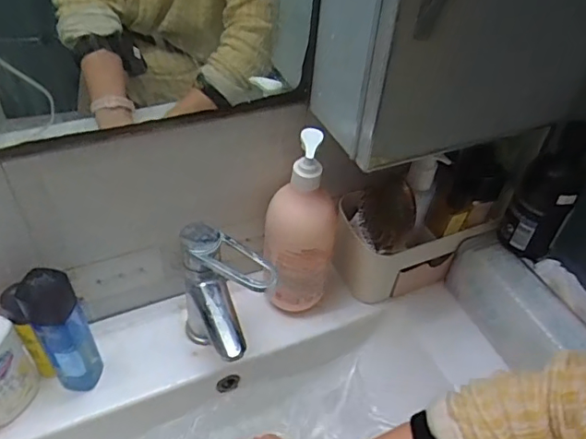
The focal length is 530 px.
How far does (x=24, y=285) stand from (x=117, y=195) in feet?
0.398

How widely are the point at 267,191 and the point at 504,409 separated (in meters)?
0.332

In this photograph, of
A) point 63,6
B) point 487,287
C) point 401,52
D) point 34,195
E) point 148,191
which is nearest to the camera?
point 401,52

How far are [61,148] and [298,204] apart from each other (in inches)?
9.00

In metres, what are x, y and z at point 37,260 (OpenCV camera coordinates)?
(-0.267, 0.043, 0.558)

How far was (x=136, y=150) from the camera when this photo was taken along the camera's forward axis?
50.7 cm

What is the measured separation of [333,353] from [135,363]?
24.4 cm

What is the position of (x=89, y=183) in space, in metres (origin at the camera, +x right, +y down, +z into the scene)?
(-0.198, -0.035, 0.517)

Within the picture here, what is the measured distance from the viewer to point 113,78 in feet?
2.936

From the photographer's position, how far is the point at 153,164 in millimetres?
531

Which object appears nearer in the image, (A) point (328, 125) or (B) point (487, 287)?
(A) point (328, 125)

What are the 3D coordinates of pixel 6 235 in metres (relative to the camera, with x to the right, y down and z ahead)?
(-0.280, 0.016, 0.523)

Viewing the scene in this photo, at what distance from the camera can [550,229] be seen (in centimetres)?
59.2

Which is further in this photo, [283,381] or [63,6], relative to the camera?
[63,6]

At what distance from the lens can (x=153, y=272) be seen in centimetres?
63.5

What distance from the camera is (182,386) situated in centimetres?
61.0

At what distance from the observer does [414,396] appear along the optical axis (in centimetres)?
65.8

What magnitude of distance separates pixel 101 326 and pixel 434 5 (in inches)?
20.15

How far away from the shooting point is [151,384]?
611 millimetres

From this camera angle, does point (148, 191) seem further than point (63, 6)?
No

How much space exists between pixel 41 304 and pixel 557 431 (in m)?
0.450

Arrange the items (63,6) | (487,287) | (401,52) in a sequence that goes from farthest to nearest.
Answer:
(63,6)
(487,287)
(401,52)

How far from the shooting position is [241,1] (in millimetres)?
823
